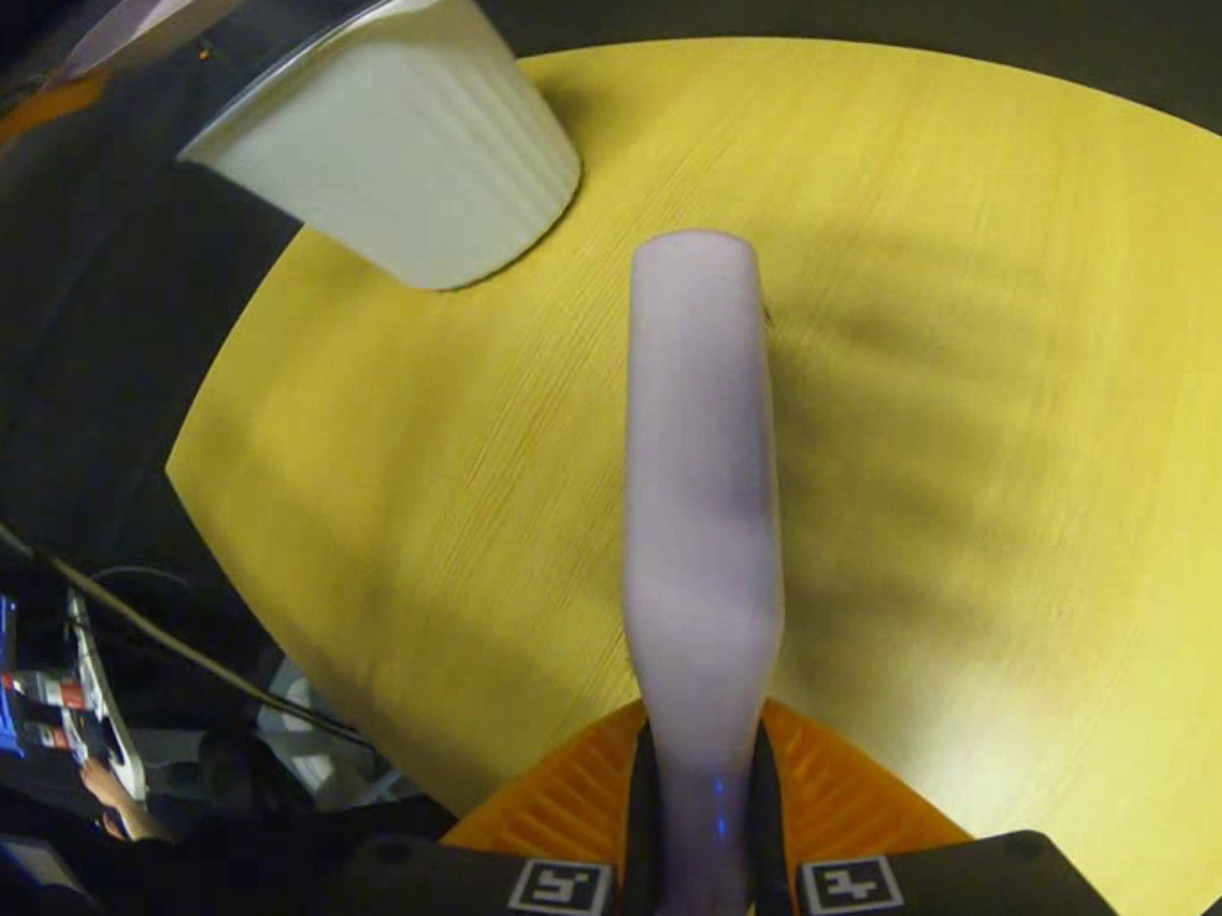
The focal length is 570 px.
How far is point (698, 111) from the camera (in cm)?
25.4
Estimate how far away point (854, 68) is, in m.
0.23
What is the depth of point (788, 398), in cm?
19.4
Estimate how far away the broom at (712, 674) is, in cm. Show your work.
True size ≈ 2.5 cm
Edges: (635, 674), (769, 674)
Apparent size = 769 - 635 = 134 px
Depth = focal length × true size / apparent size = 570 × 2.5 / 134 = 10.6 cm
